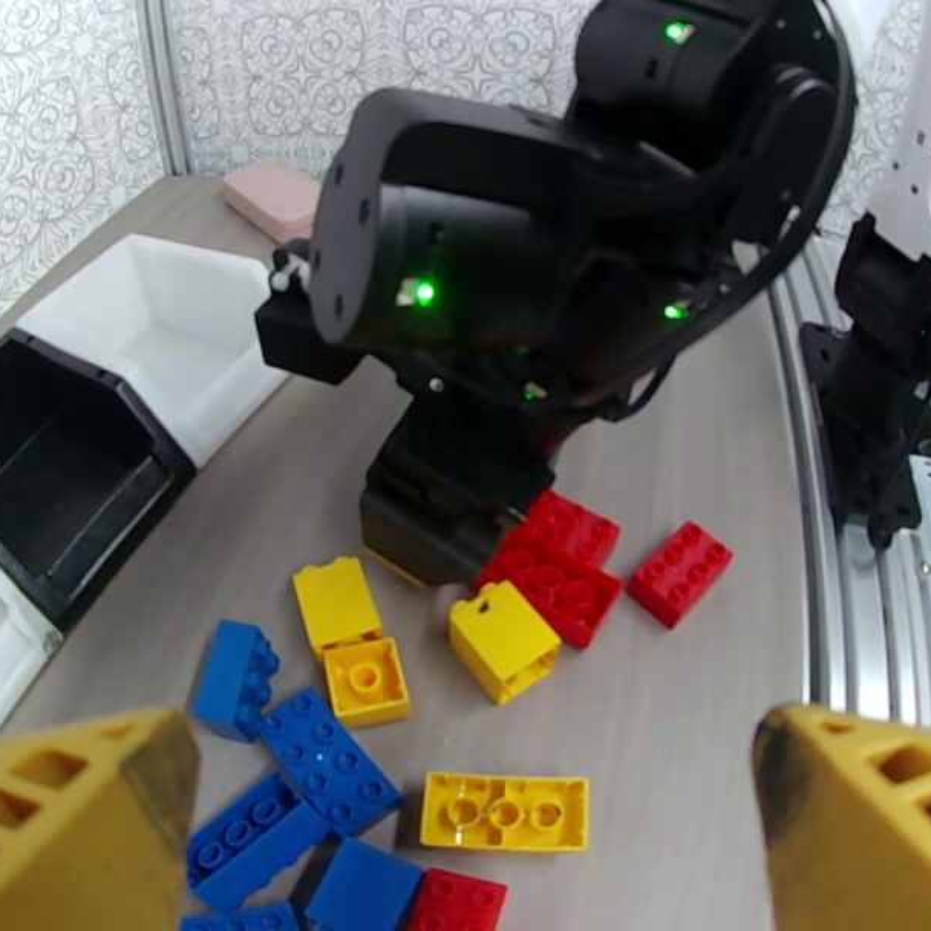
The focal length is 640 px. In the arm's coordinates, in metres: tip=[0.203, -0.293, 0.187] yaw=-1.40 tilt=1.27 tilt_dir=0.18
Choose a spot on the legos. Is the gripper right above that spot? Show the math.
Legos: pixel (506, 812)
Going straight down, the gripper lands at: (474, 872)
Offset right in the picture ≈ 0.012 m
Offset up in the picture ≈ 0.024 m
Picture right, in the arm's axes = (cos(yaw), sin(yaw)) = (cos(-1.40), sin(-1.40)) = (0.170, -0.985)
Picture up, in the arm's axes = (-sin(yaw), cos(yaw)) = (0.985, 0.170)
Move = offset right × picture right + offset up × picture up = 0.012 × (0.170, -0.985) + 0.024 × (0.985, 0.170) = (0.026, -0.008) m
New position = tip + move = (0.203, -0.293) + (0.026, -0.008) = (0.229, -0.301) m
Length of the move = √(0.026² + (-0.008)²) = 0.027 m
Lined up (within 0.02 m)? 0.027 ≥ 0.02, so no
